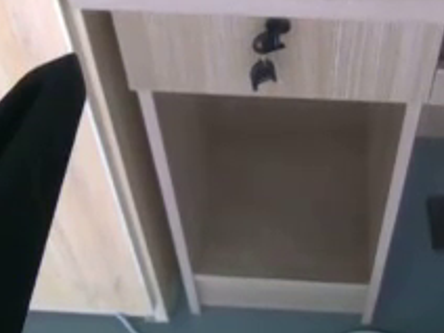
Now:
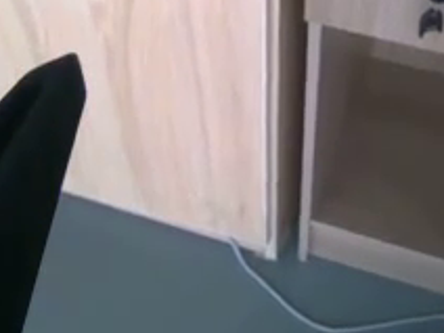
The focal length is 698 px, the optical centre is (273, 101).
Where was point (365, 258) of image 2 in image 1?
[258, 298]
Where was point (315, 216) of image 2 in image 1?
[197, 271]
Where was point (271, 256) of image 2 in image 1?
[161, 318]
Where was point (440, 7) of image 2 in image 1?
[269, 56]
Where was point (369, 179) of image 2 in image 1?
[246, 215]
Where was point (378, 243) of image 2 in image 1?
[267, 283]
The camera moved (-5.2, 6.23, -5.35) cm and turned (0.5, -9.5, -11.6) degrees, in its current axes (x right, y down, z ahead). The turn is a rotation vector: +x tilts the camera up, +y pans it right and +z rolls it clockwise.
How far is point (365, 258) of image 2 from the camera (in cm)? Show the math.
Same point in image 1: (258, 298)
Lens distortion: small
Without the rotation = (258, 298) rotated by (-0.5, 9.5, 11.6) degrees = (333, 310)
Shift in y = 310 - 258 = 52 px
Pixels from centre = 310 - 101 = 209 px
Depth = (focal length * move down - pixels from centre * move ahead) / shift = (698 * 6.23 - 209 * (-5.35)) / 52 = (4348.54 - (-1118.15)) / 52 = 5466.69 / 52 = 105.1 cm
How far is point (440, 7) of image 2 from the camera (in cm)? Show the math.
Same point in image 1: (269, 56)
Lens distortion: small
Without the rotation = (269, 56) rotated by (-0.5, 9.5, 11.6) degrees = (394, 73)
Shift in y = 73 - 7 = 66 px
Pixels from centre = 73 - 101 = -28 px
Depth = (focal length * move down - pixels from centre * move ahead) / shift = (698 * 6.23 - (-28) * (-5.35)) / 66 = (4348.54 - 149.8) / 66 = 4198.74 / 66 = 63.6 cm
